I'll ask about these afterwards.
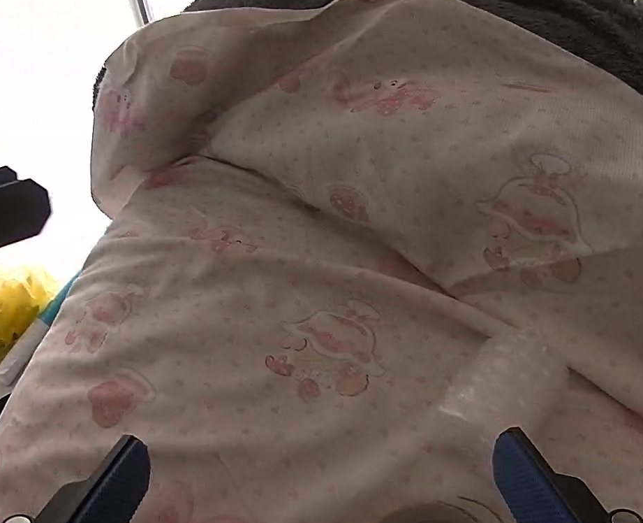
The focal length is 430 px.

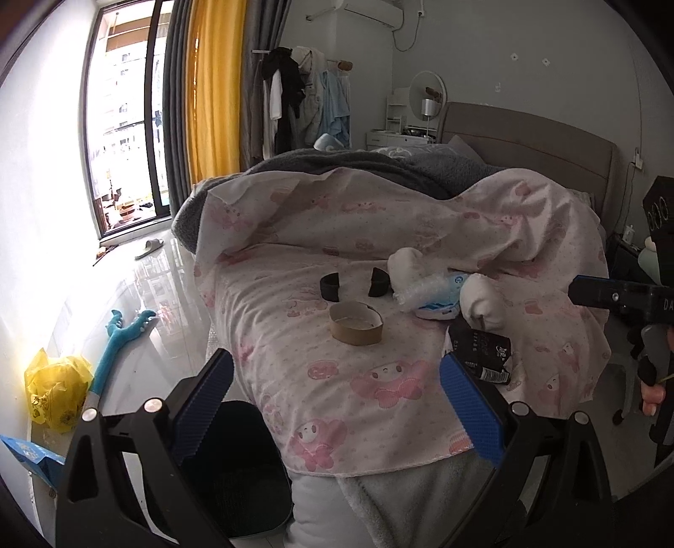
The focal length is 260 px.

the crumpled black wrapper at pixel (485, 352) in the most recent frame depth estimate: 8.1in.
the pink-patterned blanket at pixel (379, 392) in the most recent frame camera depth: 8.0in.
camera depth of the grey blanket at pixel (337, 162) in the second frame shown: 18.8in.
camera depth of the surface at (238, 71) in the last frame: 54.6in.
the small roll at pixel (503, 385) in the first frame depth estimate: 5.4in.
